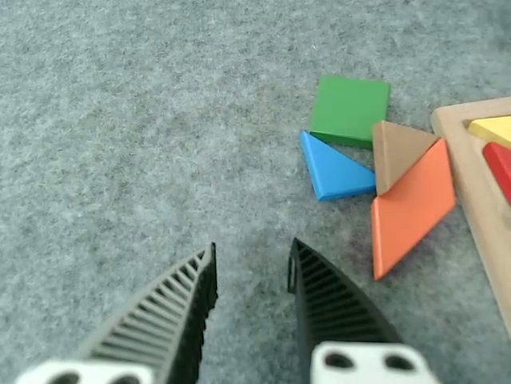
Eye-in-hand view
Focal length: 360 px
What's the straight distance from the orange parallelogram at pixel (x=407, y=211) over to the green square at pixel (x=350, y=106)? about 56 mm
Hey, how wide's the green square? about 33 mm
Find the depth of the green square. about 169 mm
